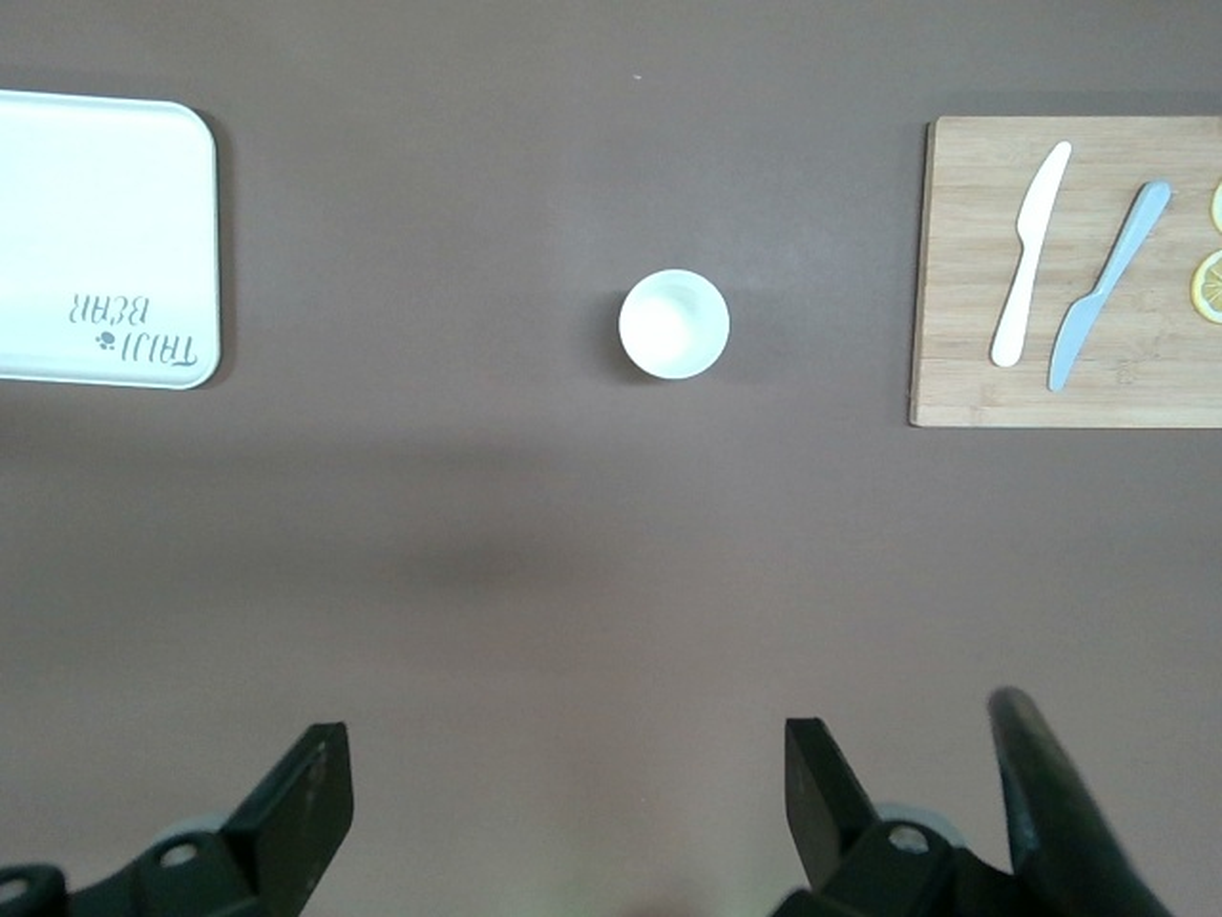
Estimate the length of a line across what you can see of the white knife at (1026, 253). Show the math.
Actual size ≈ 16.7 cm
Edge pixels: (999, 365), (1052, 150)
Size in the image = √((1052 - 999)² + (365 - 150)²) = 221 px
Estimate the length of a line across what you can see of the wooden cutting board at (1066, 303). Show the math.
Actual size ≈ 23.6 cm
Edge pixels: (1066, 119), (1066, 425)
Size in the image = 425 - 119 = 306 px
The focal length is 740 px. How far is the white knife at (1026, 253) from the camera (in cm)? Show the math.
Depth = focal length · actual size / size in the image = 740 · 16.7 / 221 = 55.9 cm
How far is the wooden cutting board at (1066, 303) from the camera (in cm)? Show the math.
Depth = focal length · actual size / size in the image = 740 · 23.6 / 306 = 57.1 cm
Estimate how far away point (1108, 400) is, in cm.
59.3
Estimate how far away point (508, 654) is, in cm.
64.3
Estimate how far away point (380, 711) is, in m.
0.652
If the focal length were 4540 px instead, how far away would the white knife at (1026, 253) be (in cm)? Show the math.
Depth = focal length · actual size / size in the image = 4540 · 16.7 / 221 = 343.1 cm
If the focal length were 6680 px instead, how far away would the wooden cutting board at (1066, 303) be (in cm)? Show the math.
Depth = focal length · actual size / size in the image = 6680 · 23.6 / 306 = 515.2 cm
